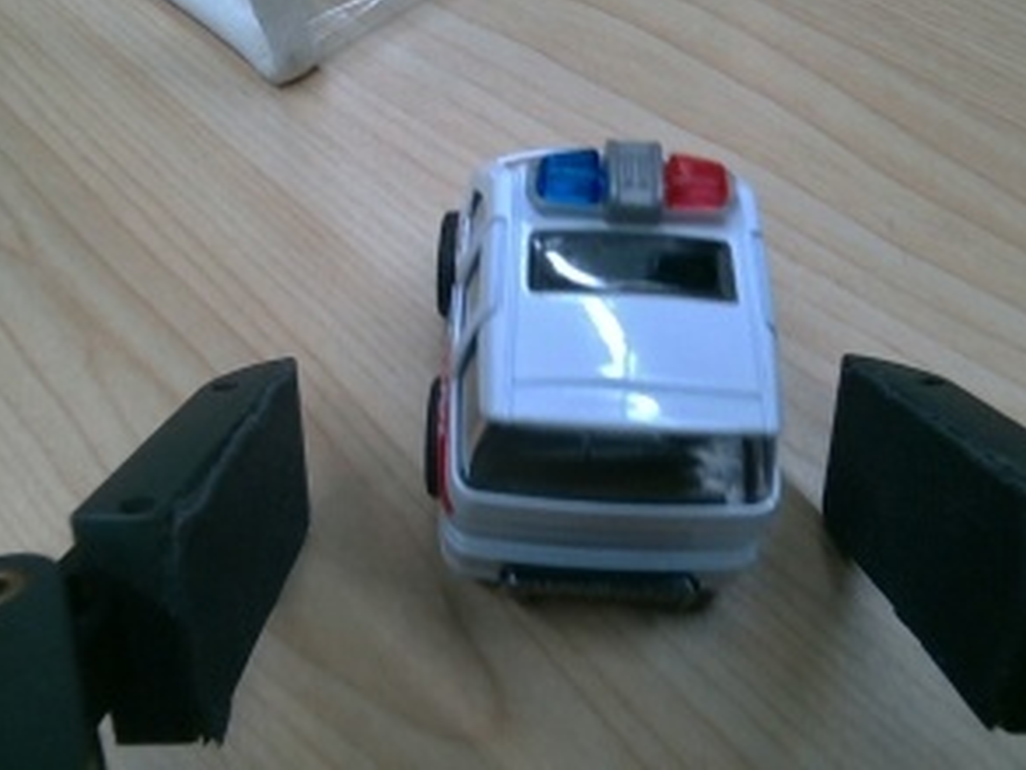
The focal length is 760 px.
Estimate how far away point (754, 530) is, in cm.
8.3
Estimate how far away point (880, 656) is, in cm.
9.7
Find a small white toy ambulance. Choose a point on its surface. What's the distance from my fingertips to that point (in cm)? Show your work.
Where the fingertips would meet: at (563, 394), depth: about 11.2 cm
Small white toy ambulance: at (604, 414), depth: about 7.8 cm
Ahead = object depth - fingertip depth = 7.8 - 11.2 = -3.4 cm
Right of the fingertips: about 0.1 cm
Down from the fingertips: about 0.0 cm
Distance = sqrt(ahead^2 + right^2 + down^2) = sqrt((-3.4)^2 + 0.1^2 + 0.0^2) = 3.4 cm
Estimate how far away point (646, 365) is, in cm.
8.0
